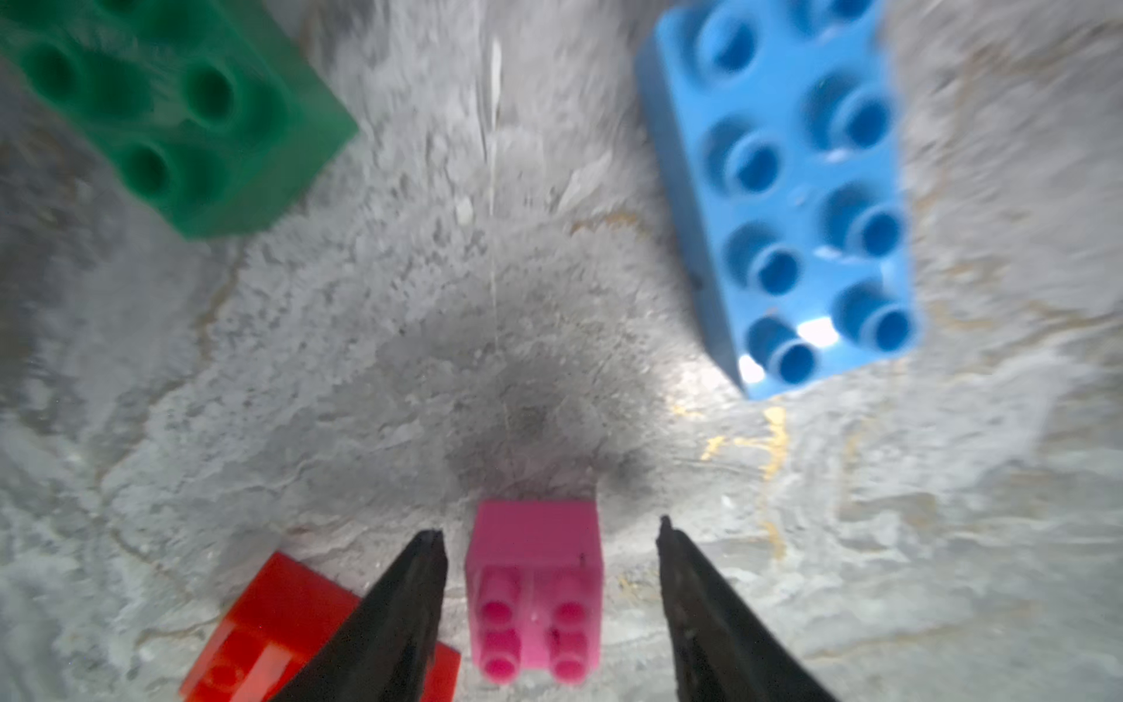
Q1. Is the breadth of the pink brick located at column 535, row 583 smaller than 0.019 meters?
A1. Nope.

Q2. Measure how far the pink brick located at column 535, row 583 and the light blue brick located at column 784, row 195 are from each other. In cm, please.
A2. 8.7

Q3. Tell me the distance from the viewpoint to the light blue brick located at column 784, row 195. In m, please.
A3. 0.064

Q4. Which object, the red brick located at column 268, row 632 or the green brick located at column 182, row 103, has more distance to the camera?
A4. red brick

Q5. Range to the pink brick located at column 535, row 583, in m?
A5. 0.087

